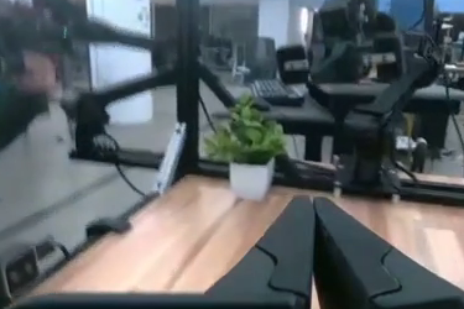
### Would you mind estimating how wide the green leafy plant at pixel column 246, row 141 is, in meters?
approximately 0.108 m

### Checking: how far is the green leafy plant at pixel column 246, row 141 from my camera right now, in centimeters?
approximately 67.6 cm

